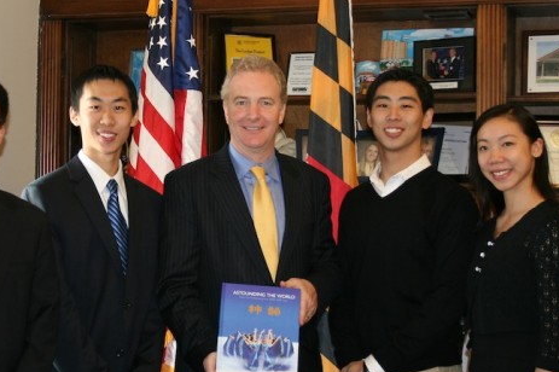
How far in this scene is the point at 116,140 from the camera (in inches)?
92.3

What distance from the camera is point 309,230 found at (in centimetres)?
228

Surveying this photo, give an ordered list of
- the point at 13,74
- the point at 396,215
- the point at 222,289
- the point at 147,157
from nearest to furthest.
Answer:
the point at 222,289 → the point at 396,215 → the point at 147,157 → the point at 13,74

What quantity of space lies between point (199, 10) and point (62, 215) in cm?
176

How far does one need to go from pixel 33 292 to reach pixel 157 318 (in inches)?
14.4

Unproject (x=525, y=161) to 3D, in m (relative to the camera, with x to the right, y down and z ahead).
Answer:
(0.65, -0.07, 2.32)

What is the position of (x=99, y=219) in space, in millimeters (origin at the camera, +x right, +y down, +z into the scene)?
(-473, 88, 2239)

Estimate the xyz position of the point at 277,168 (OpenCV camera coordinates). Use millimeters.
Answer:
(-7, -47, 2328)

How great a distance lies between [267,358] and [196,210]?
429 mm

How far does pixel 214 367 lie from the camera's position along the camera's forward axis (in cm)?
206

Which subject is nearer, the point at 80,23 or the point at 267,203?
the point at 267,203

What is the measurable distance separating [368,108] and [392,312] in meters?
0.61

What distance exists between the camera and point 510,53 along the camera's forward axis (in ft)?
12.1

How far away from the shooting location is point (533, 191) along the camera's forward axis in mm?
2343

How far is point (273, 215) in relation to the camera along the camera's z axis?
2.25m

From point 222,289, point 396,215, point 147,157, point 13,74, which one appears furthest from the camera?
point 13,74

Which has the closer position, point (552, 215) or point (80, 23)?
point (552, 215)

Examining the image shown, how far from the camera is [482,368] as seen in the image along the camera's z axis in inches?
89.4

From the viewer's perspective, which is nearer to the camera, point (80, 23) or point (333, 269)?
point (333, 269)

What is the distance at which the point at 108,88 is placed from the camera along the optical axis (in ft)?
7.75

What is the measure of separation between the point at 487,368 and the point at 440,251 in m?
0.33

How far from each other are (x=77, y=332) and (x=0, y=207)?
1.21ft

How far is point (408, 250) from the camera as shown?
7.81 ft
